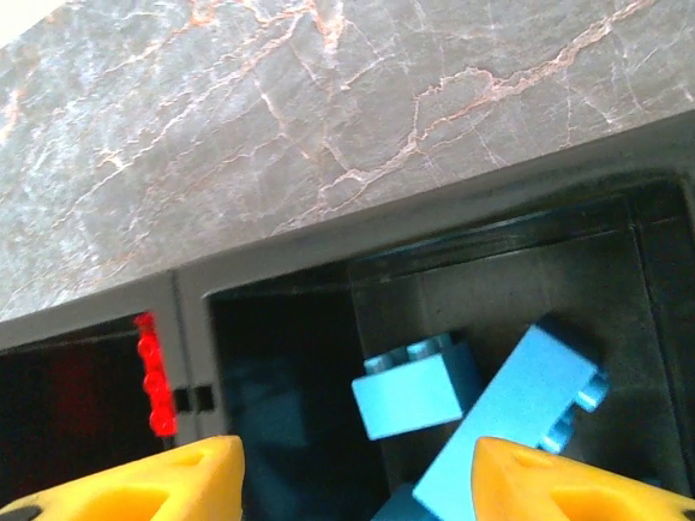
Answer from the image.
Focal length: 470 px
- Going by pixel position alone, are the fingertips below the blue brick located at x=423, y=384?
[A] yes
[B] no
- [A]
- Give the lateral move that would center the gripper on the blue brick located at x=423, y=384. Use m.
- 0.019 m to the right
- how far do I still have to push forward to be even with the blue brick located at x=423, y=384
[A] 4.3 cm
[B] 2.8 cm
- [A]
